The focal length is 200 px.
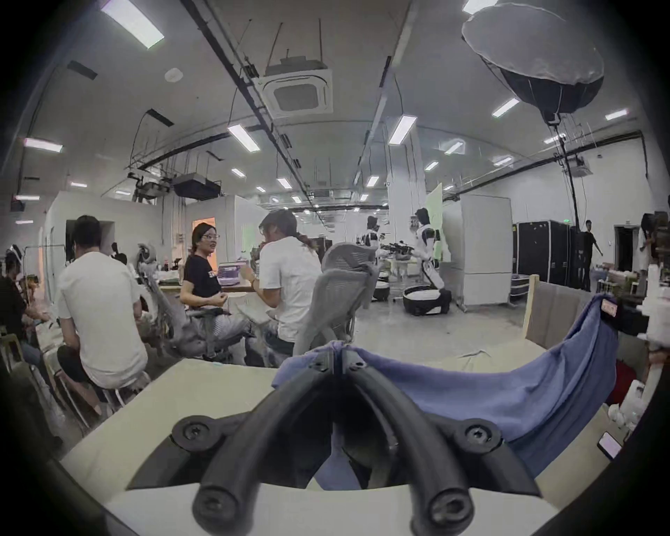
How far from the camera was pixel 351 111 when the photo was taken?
4444mm

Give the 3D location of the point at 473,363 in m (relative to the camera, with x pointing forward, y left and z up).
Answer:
(0.712, -0.644, -0.445)

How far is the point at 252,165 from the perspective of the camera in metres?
6.213

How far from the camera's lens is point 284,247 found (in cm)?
101.9

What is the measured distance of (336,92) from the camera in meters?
3.663

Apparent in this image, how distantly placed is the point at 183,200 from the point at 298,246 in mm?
7280

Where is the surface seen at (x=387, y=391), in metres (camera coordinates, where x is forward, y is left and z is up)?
(0.071, -0.022, -0.051)

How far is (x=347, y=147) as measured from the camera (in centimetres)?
603.3

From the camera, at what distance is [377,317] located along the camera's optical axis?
8.892ft

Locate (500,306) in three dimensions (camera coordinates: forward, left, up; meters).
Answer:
(2.524, -2.732, -0.634)

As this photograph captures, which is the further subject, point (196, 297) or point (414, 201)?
point (414, 201)

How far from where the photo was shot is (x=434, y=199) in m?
3.313

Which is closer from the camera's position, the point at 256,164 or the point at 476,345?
the point at 476,345

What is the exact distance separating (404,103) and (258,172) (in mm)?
5436

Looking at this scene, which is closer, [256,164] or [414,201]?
[414,201]

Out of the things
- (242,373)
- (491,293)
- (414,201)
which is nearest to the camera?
(242,373)

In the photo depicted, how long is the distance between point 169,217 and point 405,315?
7.391 metres

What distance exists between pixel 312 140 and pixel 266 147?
61.39 inches

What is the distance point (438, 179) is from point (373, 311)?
19.109 ft

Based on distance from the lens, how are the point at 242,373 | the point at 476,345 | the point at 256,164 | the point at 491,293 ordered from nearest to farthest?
the point at 242,373 → the point at 476,345 → the point at 491,293 → the point at 256,164

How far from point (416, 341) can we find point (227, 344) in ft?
5.774

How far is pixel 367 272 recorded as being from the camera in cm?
86.4

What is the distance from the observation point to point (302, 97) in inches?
83.66
